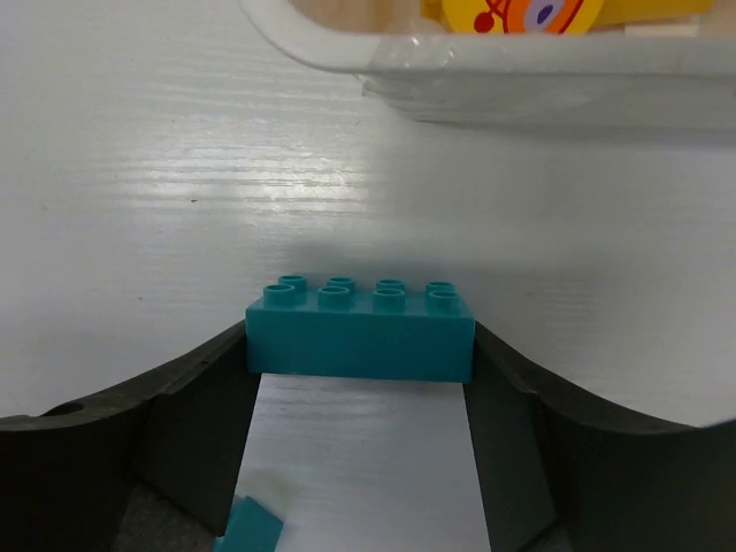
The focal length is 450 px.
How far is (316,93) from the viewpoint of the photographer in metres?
0.143

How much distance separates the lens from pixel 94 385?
167 millimetres

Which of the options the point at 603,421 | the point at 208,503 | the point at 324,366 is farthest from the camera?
the point at 324,366

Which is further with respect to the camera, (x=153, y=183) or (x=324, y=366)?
(x=153, y=183)

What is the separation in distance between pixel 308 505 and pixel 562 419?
5.25 inches

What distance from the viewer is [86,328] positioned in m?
0.163

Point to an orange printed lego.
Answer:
[523, 12]

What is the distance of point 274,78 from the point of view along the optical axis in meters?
0.143

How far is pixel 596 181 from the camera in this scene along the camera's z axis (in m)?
0.143

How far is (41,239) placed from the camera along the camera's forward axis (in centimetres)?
15.8

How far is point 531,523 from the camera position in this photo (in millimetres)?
79

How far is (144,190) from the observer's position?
15.2 centimetres

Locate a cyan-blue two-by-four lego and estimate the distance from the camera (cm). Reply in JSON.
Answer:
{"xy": [360, 334], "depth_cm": 12.5}

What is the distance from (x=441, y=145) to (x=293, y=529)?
0.152 meters

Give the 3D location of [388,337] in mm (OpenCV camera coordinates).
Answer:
(3, 18, 125)

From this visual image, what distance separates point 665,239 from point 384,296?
9.4 cm

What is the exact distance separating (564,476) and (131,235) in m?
0.151

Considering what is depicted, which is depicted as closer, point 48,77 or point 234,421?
point 234,421

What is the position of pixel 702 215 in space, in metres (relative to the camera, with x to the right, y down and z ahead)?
(0.103, -0.018, 0.142)
